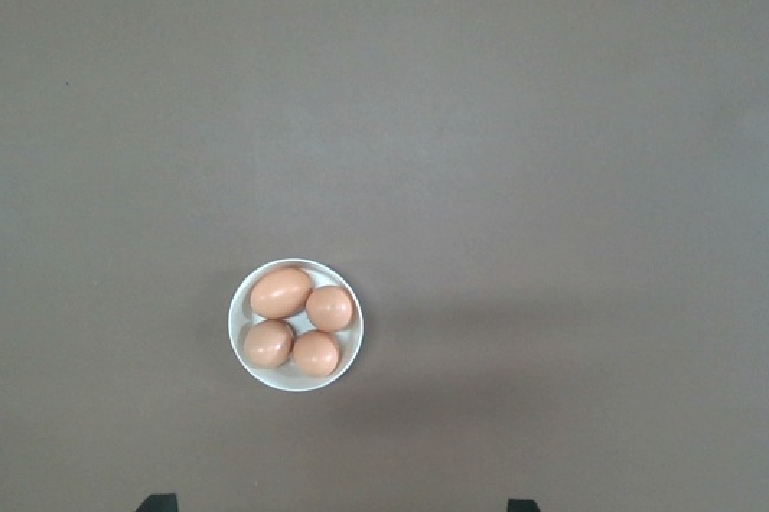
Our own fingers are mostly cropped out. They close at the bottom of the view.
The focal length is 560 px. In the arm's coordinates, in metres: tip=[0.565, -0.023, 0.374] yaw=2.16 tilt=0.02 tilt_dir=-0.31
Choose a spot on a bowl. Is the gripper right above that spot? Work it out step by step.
Bowl: pixel (286, 378)
Where the gripper would land: (374, 320)
Gap right in the picture ≈ -0.080 m
Gap up in the picture ≈ -0.045 m
Picture right, in the arm's axes = (cos(yaw), sin(yaw)) = (cos(2.16), sin(2.16)) = (-0.556, 0.831)
Picture up, in the arm's axes = (-sin(yaw), cos(yaw)) = (-0.831, -0.556)
Move = gap right × picture right + gap up × picture up = -0.080 × (-0.556, 0.831) + (-0.045) × (-0.831, -0.556) = (0.082, -0.041) m
New position = tip + move = (0.565, -0.023) + (0.082, -0.041) = (0.647, -0.064) m
Distance to move = √(0.082² + (-0.041)²) = 0.092 m
Lined up (within 0.02 m)? 0.092 ≥ 0.02, so no
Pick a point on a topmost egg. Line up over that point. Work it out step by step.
Topmost egg: pixel (280, 294)
Where the gripper would land: (374, 320)
Gap right in the picture ≈ -0.082 m
Gap up in the picture ≈ 0.031 m
Picture right, in the arm's axes = (cos(yaw), sin(yaw)) = (cos(2.16), sin(2.16)) = (-0.556, 0.831)
Picture up, in the arm's axes = (-sin(yaw), cos(yaw)) = (-0.831, -0.556)
Move = gap right × picture right + gap up × picture up = -0.082 × (-0.556, 0.831) + 0.031 × (-0.831, -0.556) = (0.020, -0.085) m
New position = tip + move = (0.565, -0.023) + (0.020, -0.085) = (0.585, -0.108) m
Distance to move = √(0.020² + (-0.085)²) = 0.087 m
Lined up before moving (within 0.02 m)? 0.087 ≥ 0.02, so no
